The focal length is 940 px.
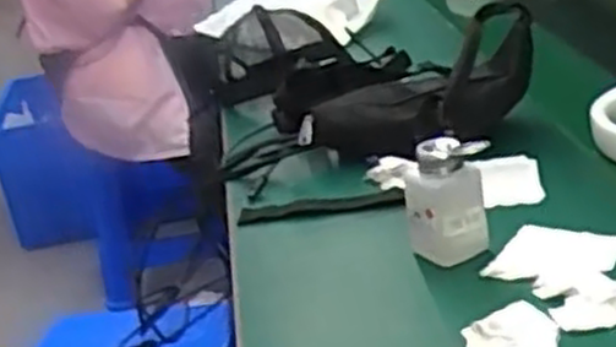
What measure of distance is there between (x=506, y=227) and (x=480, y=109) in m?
0.167

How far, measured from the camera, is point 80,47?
2237mm

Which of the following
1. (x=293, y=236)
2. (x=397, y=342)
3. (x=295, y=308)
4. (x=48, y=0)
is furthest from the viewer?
(x=48, y=0)

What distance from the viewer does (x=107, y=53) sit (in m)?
2.186

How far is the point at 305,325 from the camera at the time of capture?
0.806m

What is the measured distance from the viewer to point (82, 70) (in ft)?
7.310

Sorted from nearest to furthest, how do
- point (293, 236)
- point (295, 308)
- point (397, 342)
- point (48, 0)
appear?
point (397, 342) → point (295, 308) → point (293, 236) → point (48, 0)

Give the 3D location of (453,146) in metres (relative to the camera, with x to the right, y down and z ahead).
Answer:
(0.126, -0.023, 0.803)

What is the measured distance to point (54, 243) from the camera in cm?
280.0

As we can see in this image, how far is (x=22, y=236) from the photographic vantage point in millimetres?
2818

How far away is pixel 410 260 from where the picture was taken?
835 millimetres

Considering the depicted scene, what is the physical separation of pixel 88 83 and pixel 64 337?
990 mm

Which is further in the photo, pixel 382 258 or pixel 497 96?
pixel 497 96

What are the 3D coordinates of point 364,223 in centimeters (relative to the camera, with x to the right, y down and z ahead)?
(5.6, 5.0, 92.7)

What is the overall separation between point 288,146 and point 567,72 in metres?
0.531

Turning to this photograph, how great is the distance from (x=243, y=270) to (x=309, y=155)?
0.254 meters

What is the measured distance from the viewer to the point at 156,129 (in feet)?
6.881

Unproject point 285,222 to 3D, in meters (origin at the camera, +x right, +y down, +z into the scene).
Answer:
(-0.022, 0.050, 0.957)

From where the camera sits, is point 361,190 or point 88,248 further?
point 88,248

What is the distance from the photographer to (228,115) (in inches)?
52.44

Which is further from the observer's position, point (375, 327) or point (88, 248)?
point (88, 248)

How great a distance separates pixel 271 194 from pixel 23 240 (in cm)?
196.6

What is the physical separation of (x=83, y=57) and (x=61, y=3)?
13.3 cm
